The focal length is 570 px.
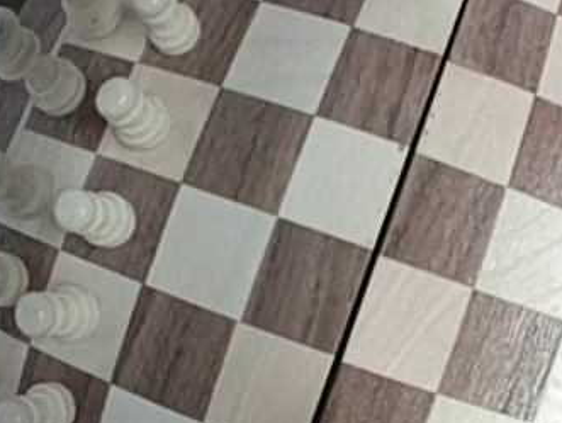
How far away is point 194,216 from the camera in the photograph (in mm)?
161

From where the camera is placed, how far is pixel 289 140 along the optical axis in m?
0.161

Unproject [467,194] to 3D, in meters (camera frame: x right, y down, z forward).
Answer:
(0.052, -0.005, 0.153)

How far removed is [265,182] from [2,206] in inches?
3.05

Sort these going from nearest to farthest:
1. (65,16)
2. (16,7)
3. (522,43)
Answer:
(522,43) → (65,16) → (16,7)

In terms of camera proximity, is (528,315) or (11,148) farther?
(11,148)

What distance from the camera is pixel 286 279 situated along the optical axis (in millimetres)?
155

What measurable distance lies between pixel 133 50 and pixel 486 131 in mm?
110

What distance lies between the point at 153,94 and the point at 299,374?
9.2 centimetres

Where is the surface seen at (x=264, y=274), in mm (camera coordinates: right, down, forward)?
(-5, 17, 156)

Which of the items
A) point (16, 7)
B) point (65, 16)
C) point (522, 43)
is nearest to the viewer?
point (522, 43)

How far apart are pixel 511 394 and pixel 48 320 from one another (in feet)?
0.411

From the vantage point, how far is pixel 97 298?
16.1cm

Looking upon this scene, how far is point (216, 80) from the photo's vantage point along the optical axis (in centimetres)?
16.7

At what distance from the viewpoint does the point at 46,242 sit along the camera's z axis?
0.546 feet

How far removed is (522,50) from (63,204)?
137 mm

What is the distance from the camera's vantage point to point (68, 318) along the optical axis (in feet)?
0.490

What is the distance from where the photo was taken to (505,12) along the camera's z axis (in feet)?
0.527

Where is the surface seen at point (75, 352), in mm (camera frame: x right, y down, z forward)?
(-62, 40, 159)

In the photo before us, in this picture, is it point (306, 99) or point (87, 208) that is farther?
point (306, 99)

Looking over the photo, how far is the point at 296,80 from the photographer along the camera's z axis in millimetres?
164

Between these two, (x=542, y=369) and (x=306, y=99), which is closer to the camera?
(x=542, y=369)

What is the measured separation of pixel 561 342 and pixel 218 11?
0.142 metres
